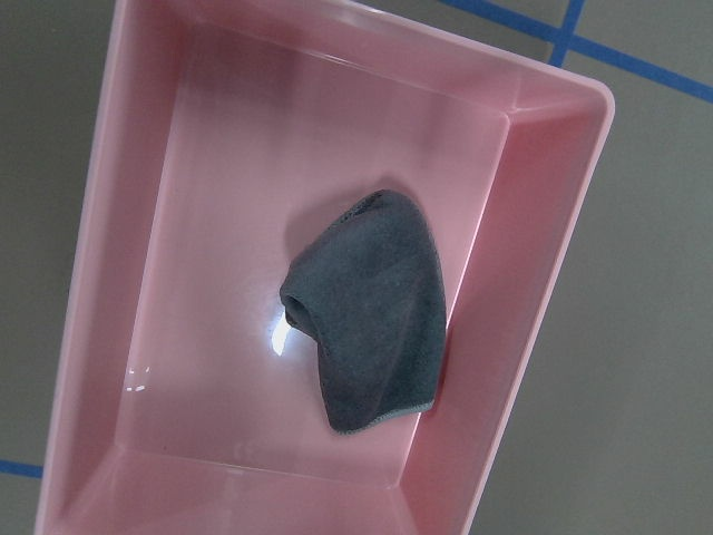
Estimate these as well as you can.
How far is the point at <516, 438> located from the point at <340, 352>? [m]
My estimate is 0.193 metres.
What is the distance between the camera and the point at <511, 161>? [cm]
Maybe 35.6 centimetres.
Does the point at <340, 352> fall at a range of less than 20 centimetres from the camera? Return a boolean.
False
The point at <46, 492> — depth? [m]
It's roughly 0.274 metres from the lens.
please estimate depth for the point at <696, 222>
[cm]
Its depth is about 40.2 centimetres.
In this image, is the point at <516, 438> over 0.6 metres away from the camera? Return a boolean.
False
